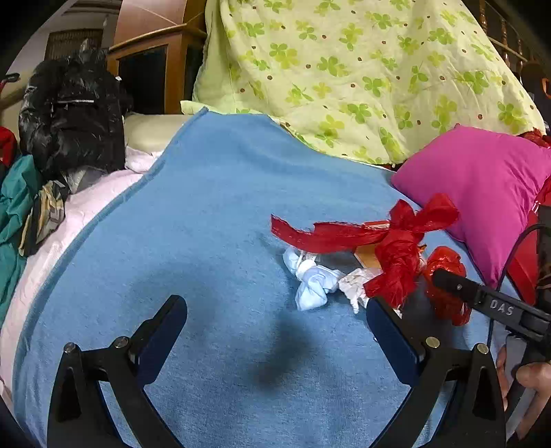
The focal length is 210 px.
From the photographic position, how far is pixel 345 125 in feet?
2.19

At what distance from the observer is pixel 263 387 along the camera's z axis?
0.13m

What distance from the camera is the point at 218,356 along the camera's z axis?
14.2 cm

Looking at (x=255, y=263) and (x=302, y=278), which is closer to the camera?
(x=302, y=278)

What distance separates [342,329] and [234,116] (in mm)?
529

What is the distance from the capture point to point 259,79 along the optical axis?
1.941 feet

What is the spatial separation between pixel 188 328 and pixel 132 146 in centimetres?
54.7

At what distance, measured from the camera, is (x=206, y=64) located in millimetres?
642

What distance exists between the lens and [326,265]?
0.675 feet

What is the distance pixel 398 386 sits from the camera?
0.416 feet

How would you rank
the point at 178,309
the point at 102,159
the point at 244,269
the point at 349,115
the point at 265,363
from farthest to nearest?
the point at 349,115 → the point at 102,159 → the point at 244,269 → the point at 265,363 → the point at 178,309

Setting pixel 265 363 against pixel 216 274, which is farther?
pixel 216 274

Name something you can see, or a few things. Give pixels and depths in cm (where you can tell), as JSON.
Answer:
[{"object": "green clover-print quilt", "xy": [344, 68], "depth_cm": 62.7}, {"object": "knotted red bag", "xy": [389, 247], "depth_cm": 15.9}, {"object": "magenta pillow", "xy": [482, 182]}, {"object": "blue towel", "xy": [207, 206], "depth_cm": 29.7}, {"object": "black plastic bag", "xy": [69, 110]}, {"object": "wooden cabinet", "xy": [148, 68]}]

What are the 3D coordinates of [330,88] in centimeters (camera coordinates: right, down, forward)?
(22.3, -58.6, 67.1)

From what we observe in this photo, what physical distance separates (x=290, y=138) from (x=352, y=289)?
18.51 inches

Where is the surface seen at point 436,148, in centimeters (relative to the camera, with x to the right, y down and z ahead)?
(38.9, -21.1, 36.3)

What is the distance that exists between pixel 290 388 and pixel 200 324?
0.09 m

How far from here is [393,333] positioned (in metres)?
0.07
